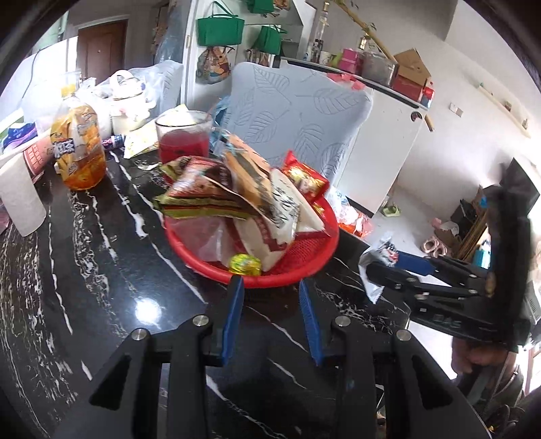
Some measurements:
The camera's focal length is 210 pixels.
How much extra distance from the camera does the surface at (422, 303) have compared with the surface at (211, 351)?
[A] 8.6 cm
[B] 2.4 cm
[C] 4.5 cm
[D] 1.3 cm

C

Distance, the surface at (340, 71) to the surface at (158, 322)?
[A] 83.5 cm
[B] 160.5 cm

B

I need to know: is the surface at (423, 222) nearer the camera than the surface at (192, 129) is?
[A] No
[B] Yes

A

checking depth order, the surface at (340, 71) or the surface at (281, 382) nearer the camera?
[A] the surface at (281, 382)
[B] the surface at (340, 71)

A

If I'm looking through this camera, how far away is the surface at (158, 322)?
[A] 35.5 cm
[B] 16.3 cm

B

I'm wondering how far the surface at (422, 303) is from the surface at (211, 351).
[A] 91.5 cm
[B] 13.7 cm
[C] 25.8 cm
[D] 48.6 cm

B

